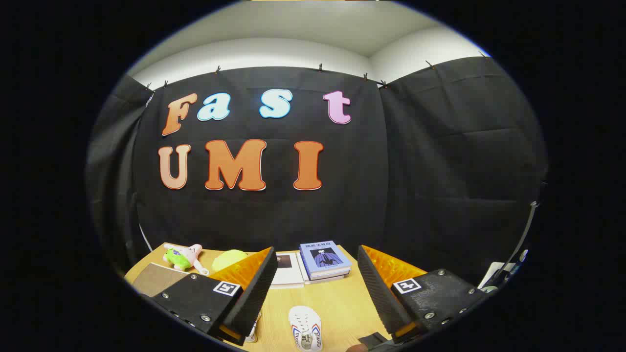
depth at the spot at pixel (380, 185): 100.6 centimeters.
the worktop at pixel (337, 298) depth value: 39.6 centimeters.
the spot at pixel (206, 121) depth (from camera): 75.3 centimeters.
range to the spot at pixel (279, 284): 44.3 centimeters.
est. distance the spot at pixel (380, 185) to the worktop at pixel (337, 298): 82.1 centimeters.
